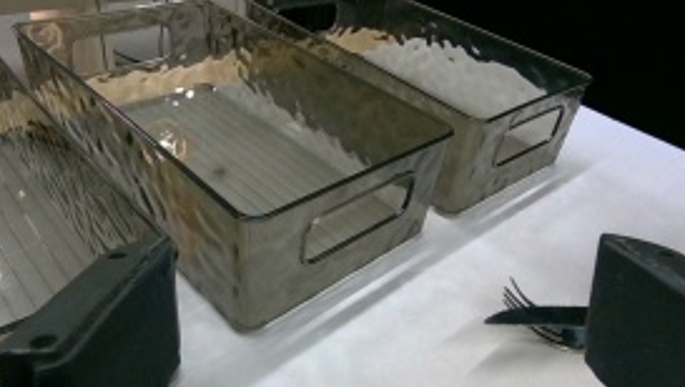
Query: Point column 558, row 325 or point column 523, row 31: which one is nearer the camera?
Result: point column 558, row 325
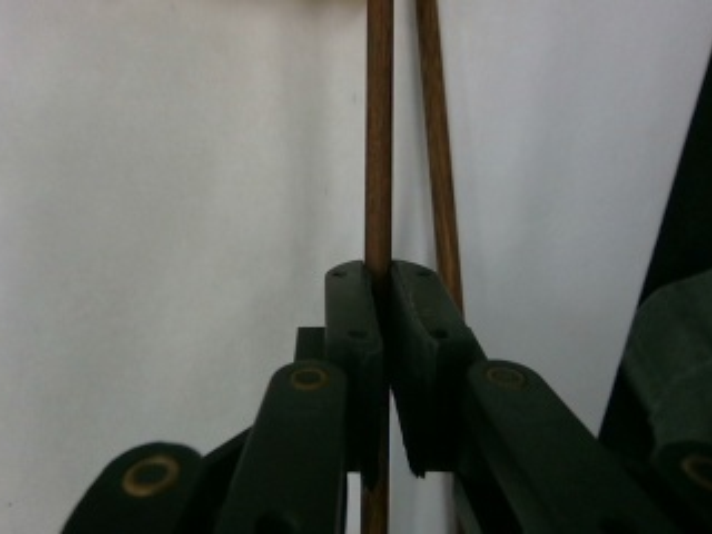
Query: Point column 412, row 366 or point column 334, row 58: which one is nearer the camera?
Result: point column 412, row 366
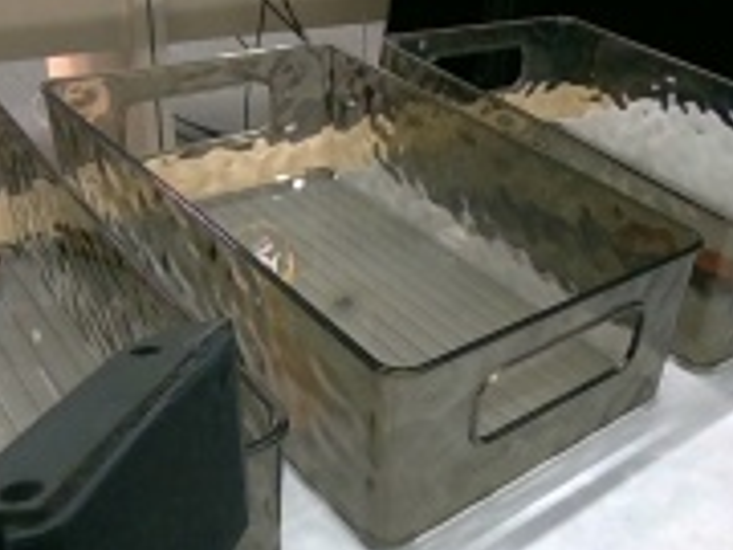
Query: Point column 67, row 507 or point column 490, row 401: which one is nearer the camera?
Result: point column 67, row 507
